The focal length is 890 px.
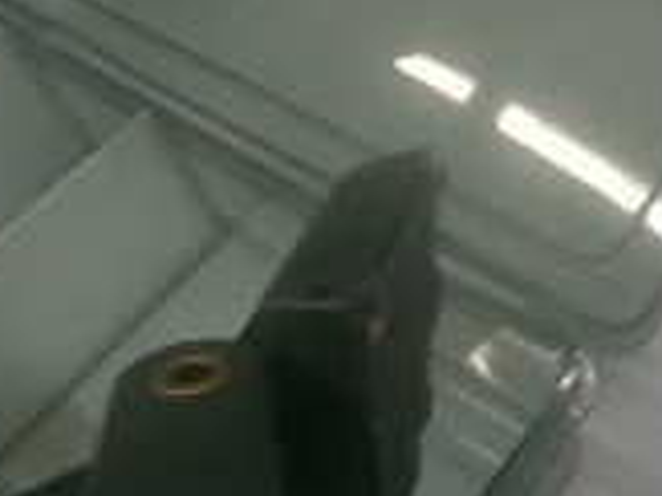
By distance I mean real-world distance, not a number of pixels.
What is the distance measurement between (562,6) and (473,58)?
0.094 feet

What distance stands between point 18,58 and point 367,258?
0.15 m

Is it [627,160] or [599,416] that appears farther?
[627,160]

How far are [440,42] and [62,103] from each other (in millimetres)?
90

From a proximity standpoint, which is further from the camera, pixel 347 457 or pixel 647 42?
pixel 647 42

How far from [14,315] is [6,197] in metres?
0.06

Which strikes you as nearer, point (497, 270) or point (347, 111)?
point (497, 270)

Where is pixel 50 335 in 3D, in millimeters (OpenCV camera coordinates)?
(-51, 16, 184)

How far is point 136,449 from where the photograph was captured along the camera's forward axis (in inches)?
2.69

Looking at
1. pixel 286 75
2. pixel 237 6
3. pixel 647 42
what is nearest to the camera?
pixel 647 42

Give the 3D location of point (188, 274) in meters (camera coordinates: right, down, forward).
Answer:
(-0.029, 0.005, 0.202)

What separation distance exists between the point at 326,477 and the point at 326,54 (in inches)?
6.61

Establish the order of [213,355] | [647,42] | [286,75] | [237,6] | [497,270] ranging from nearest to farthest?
[213,355], [497,270], [647,42], [286,75], [237,6]

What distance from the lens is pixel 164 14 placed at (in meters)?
0.26

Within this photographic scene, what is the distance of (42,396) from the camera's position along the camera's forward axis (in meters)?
0.19

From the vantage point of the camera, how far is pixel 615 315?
16.9cm

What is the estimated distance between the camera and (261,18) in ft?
0.81

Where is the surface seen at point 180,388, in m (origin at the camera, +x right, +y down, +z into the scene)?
(-0.011, 0.011, 0.075)

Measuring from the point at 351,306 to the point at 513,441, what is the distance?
0.10 meters

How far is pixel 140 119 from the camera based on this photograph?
0.573ft

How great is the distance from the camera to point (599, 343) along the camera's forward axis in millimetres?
167

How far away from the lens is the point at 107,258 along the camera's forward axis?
7.27 inches

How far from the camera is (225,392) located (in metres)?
0.07
